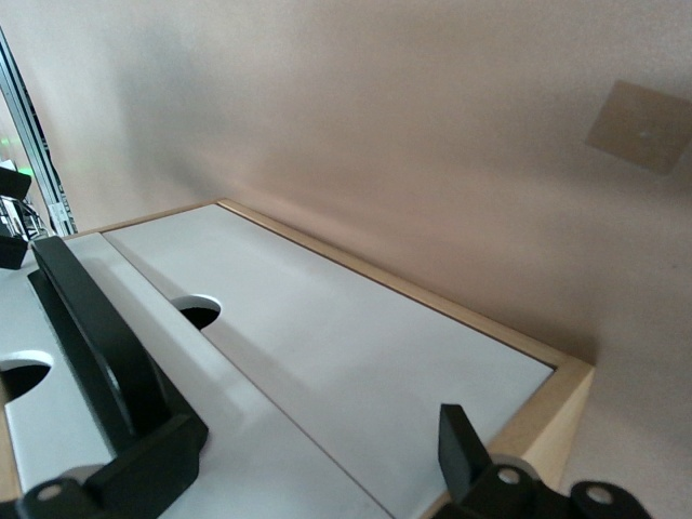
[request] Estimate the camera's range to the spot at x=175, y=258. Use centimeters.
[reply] 27.4 centimeters
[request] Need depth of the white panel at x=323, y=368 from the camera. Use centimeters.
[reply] 18.2 centimeters
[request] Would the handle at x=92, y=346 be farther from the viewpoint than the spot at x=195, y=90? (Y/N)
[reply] N
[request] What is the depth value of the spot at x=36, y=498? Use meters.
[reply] 0.101 meters
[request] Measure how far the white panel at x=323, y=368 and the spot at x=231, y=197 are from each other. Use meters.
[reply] 0.243 meters
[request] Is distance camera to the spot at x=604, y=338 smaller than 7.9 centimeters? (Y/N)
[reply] N
